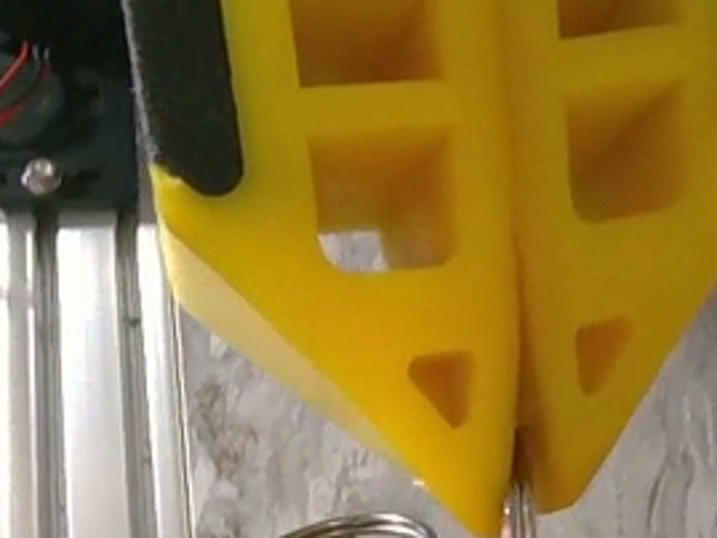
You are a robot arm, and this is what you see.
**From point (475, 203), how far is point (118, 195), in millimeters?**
around 366 mm

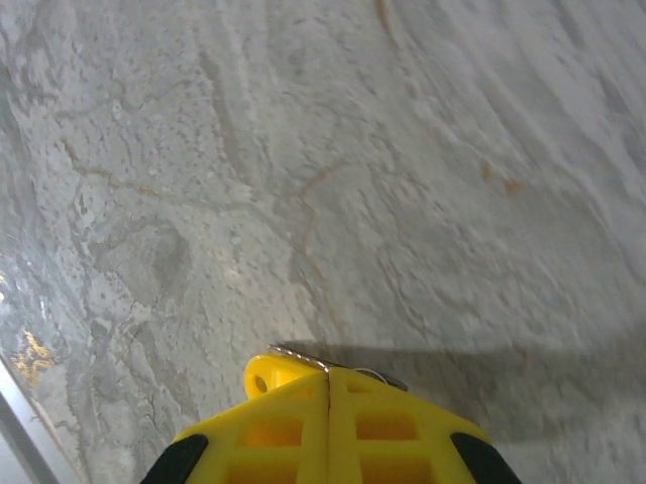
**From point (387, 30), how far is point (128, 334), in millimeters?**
around 127 mm

